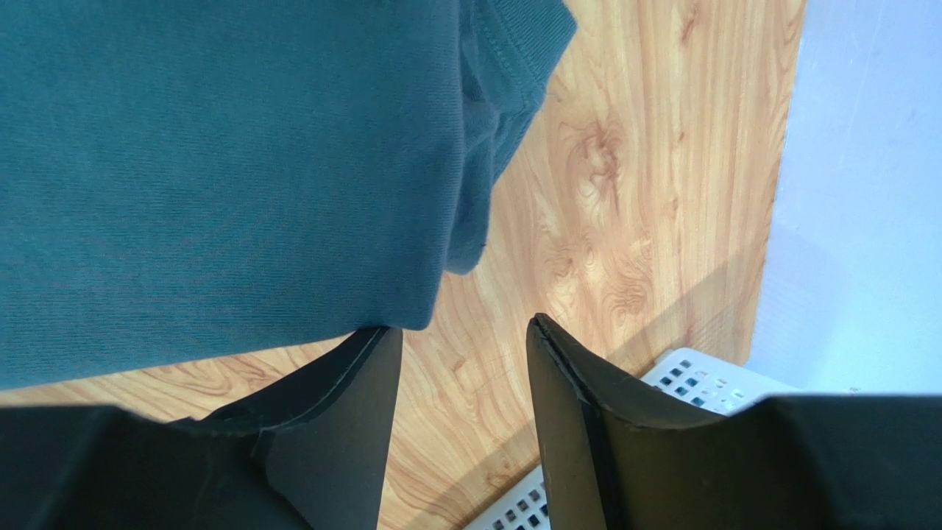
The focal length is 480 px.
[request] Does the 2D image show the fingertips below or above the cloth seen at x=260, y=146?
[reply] below
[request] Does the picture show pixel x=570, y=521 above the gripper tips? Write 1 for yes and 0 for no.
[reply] 0
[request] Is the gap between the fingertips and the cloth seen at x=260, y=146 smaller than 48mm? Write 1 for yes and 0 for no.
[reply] 0
